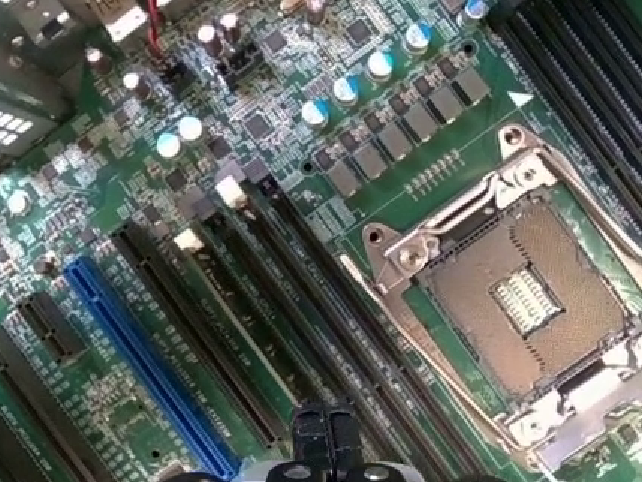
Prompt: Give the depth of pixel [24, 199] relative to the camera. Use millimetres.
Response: 198

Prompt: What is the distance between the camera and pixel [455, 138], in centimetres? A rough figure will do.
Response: 20

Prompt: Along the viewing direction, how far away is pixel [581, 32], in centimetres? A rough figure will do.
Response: 20

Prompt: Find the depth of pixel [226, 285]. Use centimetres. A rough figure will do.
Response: 20

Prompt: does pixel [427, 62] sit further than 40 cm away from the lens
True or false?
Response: false

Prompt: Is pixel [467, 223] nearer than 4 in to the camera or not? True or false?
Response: false

